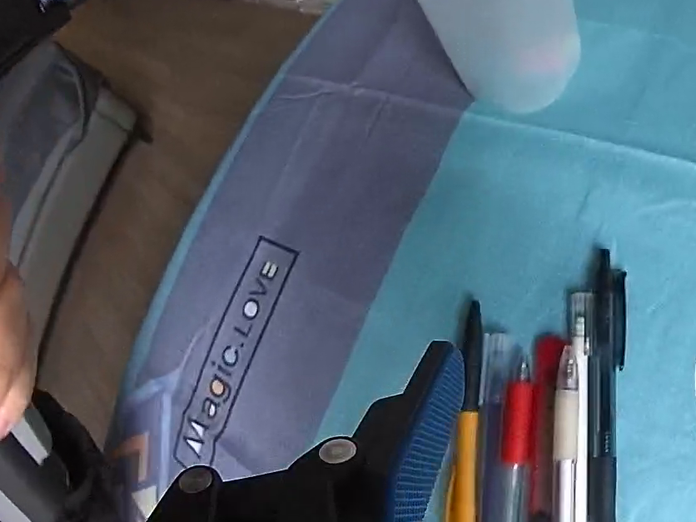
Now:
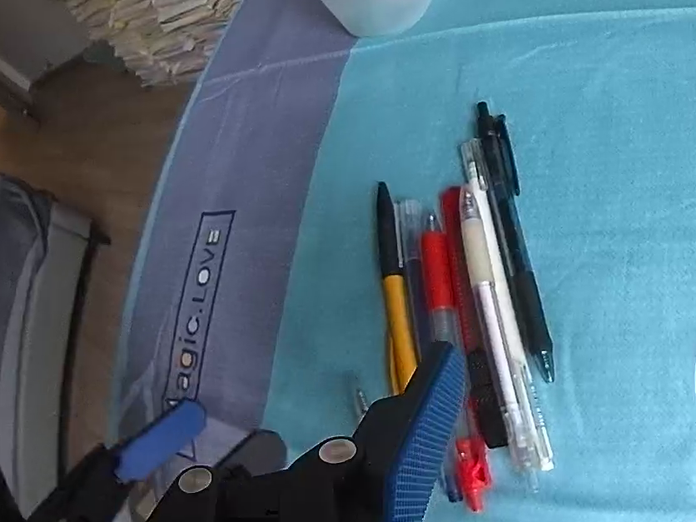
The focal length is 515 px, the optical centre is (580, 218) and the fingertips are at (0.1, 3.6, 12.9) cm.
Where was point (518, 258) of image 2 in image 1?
[605, 438]
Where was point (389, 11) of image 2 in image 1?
[517, 85]
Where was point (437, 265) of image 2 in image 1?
[519, 419]
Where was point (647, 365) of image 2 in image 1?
out of view
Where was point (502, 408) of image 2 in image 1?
out of view
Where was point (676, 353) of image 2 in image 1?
out of view
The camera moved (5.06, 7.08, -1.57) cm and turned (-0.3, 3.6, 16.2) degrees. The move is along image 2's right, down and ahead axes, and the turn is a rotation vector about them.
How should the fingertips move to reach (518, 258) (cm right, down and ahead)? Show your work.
In image 1: (605, 438)
Lens distortion: too large to triangulate
Estimated depth ~ 21.9 cm
Right of the camera = (x - centre x) * depth / focal length = (518 - 580) * 21.9 / 515 = -2.6 cm
Down from the camera = (y - centre y) * depth / focal length = (258 - 218) * 21.9 / 515 = 1.7 cm
From the fingertips = (right, down, depth) - fingertips = (-2.6, 1.7, 21.9) - (0.1, 3.6, 12.9) = (-2.7, -1.9, 9.0) cm
Between the fingers? no
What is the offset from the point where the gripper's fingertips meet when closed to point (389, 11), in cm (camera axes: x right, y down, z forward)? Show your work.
In image 1: (517, 85)
Lens distortion: too large to triangulate
Estimated depth ~ 28.2 cm
Right of the camera ~ -11.7 cm
Down from the camera ~ -12.7 cm
From the fingertips = (right, down, depth) - fingertips = (-11.7, -12.7, 28.2) - (0.1, 3.6, 12.9) = (-11.8, -16.3, 15.3) cm
Between the fingers? no
